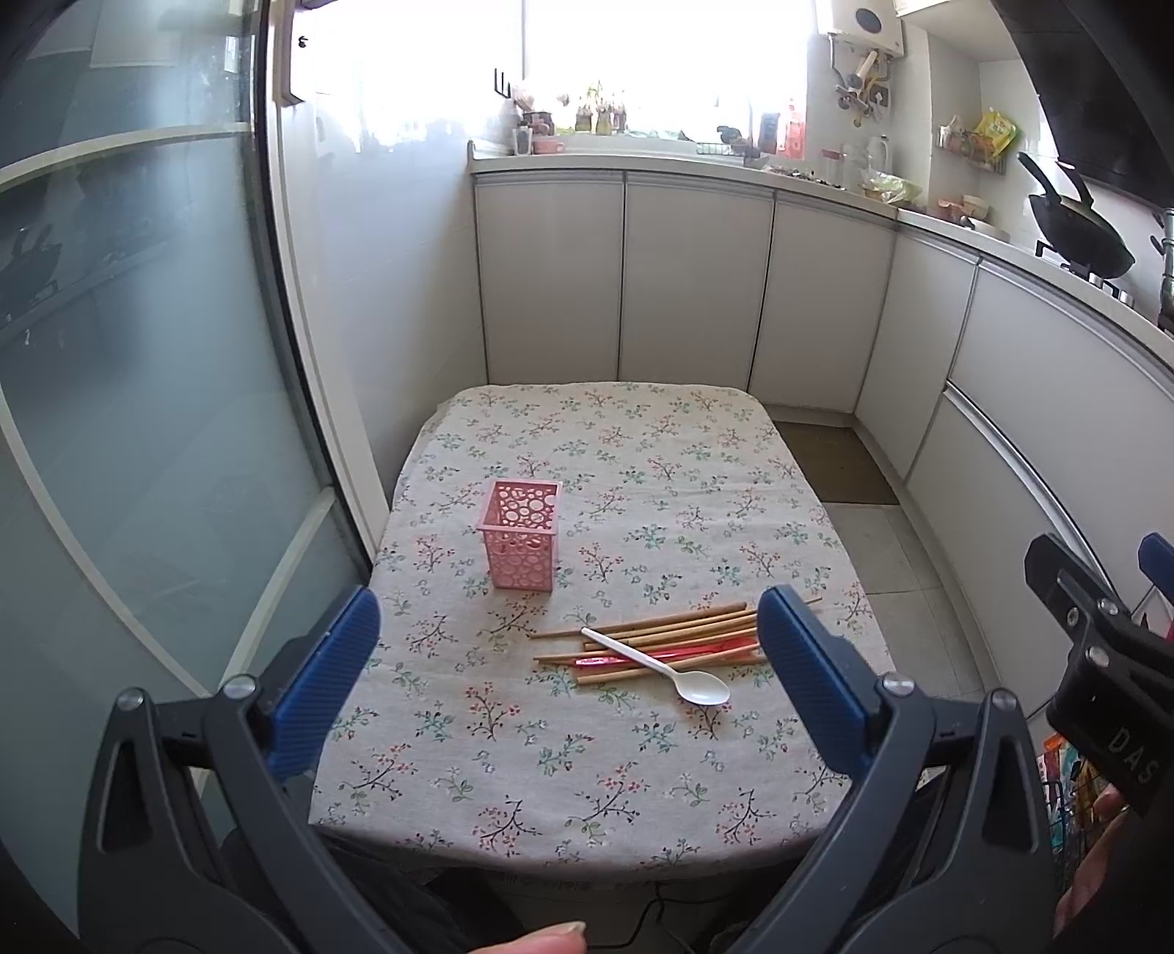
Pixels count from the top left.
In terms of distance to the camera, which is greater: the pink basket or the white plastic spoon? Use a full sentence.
Between the pink basket and the white plastic spoon, the more distant from the lens is the pink basket.
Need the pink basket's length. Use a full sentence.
The overall length of the pink basket works out to 11.5 cm.
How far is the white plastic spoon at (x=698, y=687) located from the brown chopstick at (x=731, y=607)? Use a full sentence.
Measured point to point, the white plastic spoon at (x=698, y=687) and the brown chopstick at (x=731, y=607) are 10.7 cm apart.
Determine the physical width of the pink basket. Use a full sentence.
To grasp the pink basket, the gripper must open about 7.3 cm.
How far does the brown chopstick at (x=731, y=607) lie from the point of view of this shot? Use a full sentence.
From the viewpoint of this photo, the brown chopstick at (x=731, y=607) is 44.7 cm away.
